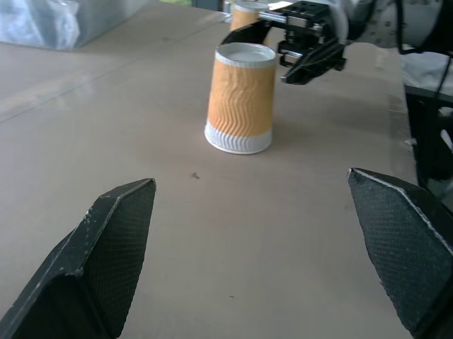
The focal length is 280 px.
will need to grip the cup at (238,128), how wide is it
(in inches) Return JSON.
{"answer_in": 2.3}
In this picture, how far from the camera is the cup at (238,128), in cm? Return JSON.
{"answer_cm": 26.1}
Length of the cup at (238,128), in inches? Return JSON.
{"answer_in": 4.0}
